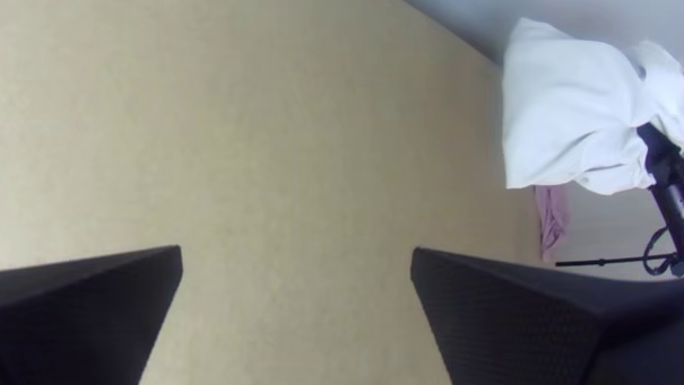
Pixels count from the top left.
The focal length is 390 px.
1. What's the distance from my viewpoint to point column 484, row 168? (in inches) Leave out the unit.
23.0
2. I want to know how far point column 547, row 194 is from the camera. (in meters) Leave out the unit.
0.726
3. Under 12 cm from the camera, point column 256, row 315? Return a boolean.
False
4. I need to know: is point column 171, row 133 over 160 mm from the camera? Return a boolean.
True
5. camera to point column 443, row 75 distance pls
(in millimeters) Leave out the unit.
536
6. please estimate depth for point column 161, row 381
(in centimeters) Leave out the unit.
23.6
